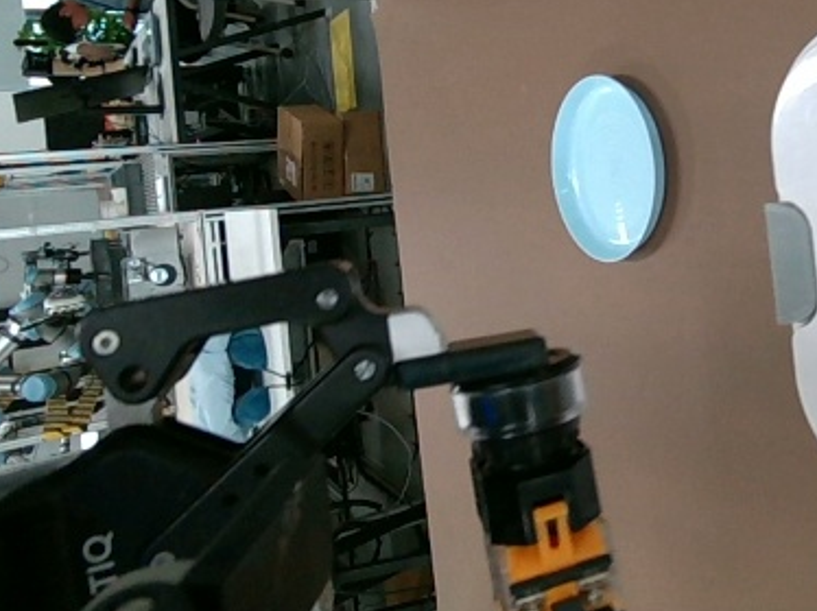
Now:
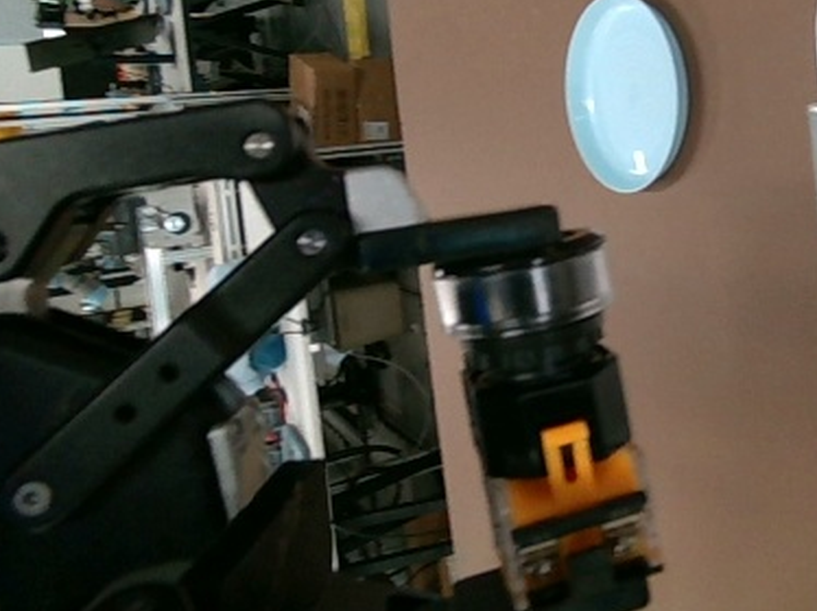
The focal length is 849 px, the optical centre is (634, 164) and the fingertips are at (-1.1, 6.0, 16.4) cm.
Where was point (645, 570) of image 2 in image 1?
out of view
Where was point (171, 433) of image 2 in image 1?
[261, 514]
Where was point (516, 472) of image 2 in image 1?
[513, 540]
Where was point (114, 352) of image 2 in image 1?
[219, 453]
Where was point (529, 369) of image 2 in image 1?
[523, 461]
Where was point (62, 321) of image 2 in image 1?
[176, 428]
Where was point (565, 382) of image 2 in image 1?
[550, 472]
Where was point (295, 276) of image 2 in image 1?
[351, 396]
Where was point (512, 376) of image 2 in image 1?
[510, 466]
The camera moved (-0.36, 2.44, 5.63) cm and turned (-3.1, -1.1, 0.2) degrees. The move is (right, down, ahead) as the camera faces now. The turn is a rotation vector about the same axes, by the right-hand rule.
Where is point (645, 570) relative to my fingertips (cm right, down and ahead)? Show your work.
In image 1: out of view, so can't triangulate
Estimated depth ≈ 16.1 cm
Right of the camera = (x - centre x) · depth / focal length = (645 - 634) · 16.1 / 849 = 0.2 cm
Down from the camera = (y - centre y) · depth / focal length = (570 - 164) · 16.1 / 849 = 7.7 cm
From the fingertips = (right, down, depth) - fingertips = (0.2, 7.7, 16.1) - (-1.1, 6.0, 16.4) = (1.3, 1.7, -0.3) cm
Between the fingers? maybe
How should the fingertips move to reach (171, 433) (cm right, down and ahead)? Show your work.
In image 1: (261, 514)
Lens distortion: small
With the camera's turn undone = (261, 514) rotated by (3.1, 1.1, -0.2) degrees = (289, 460)
Parallax in x = 289 - 171 = 118 px
Pixels from centre = 289 - 634 = -345 px
Depth = (focal length · move right - pixels from centre · move ahead) / parallax = (849 · (-0.36) - (-345) · 5.63) / 118 = (-305.64 - (-1942.35)) / 118 = 1636.71 / 118 = 13.9 cm
Right of the camera = (x - centre x) · depth / focal length = (171 - 634) · 13.9 / 849 = -7.6 cm
Down from the camera = (y - centre y) · depth / focal length = (433 - 164) · 13.9 / 849 = 4.4 cm
From the fingertips = (right, down, depth) - fingertips = (-7.6, 4.4, 13.9) - (-1.1, 6.0, 16.4) = (-6.5, -1.6, -2.5) cm
Between the fingers? no
